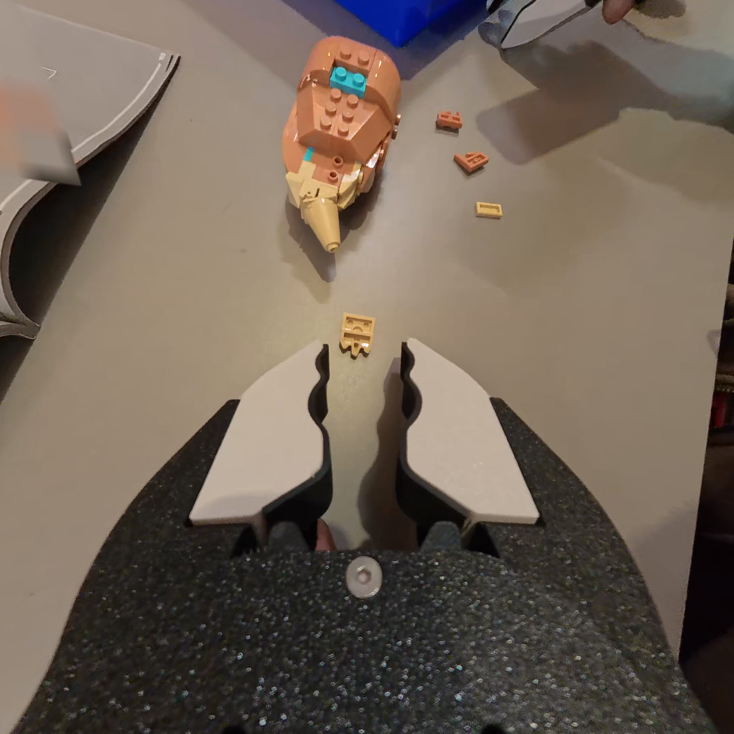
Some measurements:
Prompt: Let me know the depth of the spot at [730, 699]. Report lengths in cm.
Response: Roughly 12.4cm.

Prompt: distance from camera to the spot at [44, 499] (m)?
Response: Roughly 0.119m.

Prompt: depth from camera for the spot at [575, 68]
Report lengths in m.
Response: Roughly 0.239m.

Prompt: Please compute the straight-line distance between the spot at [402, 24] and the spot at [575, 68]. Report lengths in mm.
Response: Roughly 145mm.

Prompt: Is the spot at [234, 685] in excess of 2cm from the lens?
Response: Yes.

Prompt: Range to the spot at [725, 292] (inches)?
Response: Roughly 8.0in.

